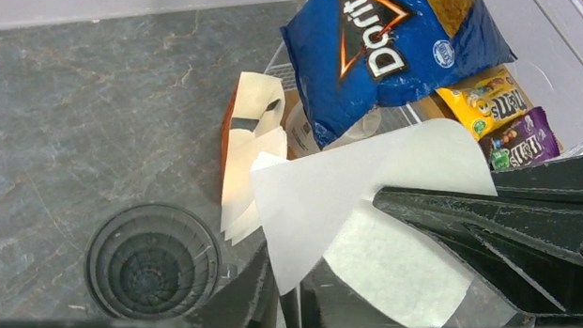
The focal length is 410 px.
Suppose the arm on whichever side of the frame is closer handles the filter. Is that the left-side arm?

yes

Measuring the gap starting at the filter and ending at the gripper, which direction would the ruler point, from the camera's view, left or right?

right

